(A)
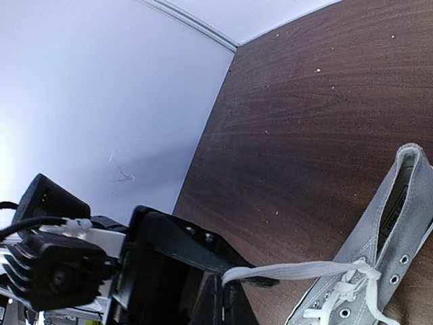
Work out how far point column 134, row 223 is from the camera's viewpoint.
14.9 centimetres.
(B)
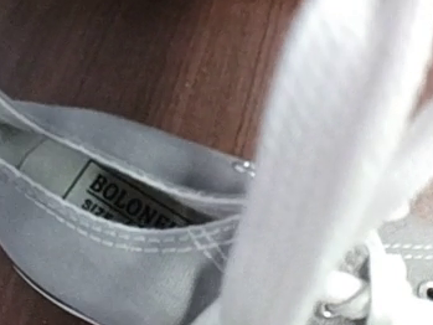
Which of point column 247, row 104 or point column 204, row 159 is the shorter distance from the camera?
Point column 204, row 159.
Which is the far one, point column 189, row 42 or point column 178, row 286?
Point column 189, row 42.
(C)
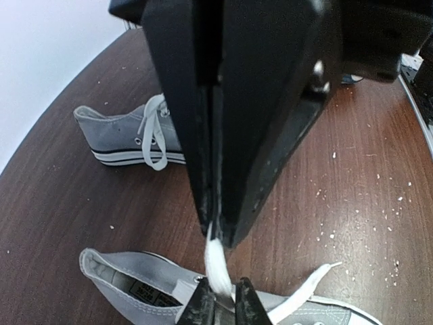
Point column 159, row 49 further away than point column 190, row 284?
No.
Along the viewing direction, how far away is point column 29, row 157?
29.0 centimetres.
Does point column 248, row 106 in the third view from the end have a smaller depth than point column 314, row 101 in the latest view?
No.
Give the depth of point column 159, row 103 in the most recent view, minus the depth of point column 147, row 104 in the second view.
3.7 centimetres.
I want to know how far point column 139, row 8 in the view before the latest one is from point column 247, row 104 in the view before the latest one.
7.5 centimetres.
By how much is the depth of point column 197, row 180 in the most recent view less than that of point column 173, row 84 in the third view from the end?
58.1 centimetres.
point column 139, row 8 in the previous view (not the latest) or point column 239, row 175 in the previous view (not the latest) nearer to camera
Point column 239, row 175 in the previous view (not the latest).
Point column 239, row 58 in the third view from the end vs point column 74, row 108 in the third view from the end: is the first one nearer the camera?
No.
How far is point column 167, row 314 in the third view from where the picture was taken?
12.6 centimetres.
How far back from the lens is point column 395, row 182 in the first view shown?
16.8 centimetres.
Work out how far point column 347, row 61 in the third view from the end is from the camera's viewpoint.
28.7 centimetres.
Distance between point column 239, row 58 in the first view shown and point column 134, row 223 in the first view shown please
59.9 centimetres.
